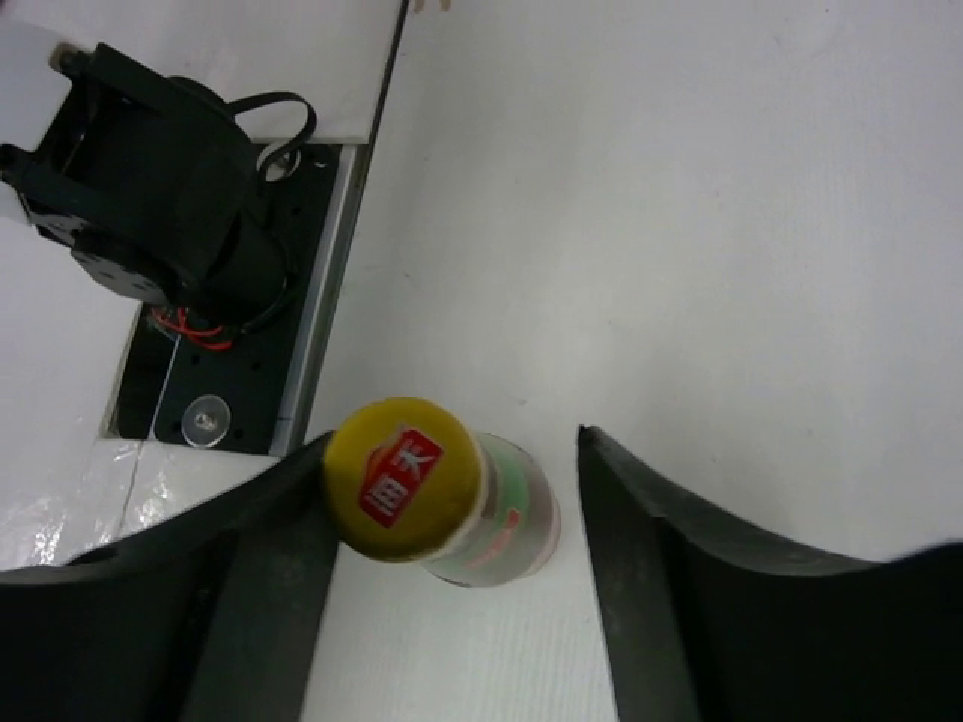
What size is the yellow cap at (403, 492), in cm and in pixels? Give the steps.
Physical span ≈ 3.4 cm
Endpoints: (403, 399), (403, 560)
Apparent span = 560 - 399 = 161 px
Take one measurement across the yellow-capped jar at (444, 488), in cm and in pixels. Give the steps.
Physical span ≈ 3.0 cm
Endpoints: (409, 559), (473, 433)
Apparent span = √((473 - 409)² + (559 - 433)²) = 141 px
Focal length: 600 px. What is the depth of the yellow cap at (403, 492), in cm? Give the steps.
Distance = focal length · physical span / apparent span = 600 · 3.4 / 161 = 12.7 cm
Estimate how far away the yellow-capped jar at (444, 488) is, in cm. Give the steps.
Distance = focal length · physical span / apparent span = 600 · 3.0 / 141 = 12.8 cm
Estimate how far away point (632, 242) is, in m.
0.330
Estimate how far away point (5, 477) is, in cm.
34.7
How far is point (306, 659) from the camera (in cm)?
11.5
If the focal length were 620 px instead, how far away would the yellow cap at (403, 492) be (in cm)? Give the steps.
Distance = focal length · physical span / apparent span = 620 · 3.4 / 161 = 13.1 cm
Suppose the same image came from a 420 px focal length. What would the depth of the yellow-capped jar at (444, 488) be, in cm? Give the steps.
Distance = focal length · physical span / apparent span = 420 · 3.0 / 141 = 8.9 cm
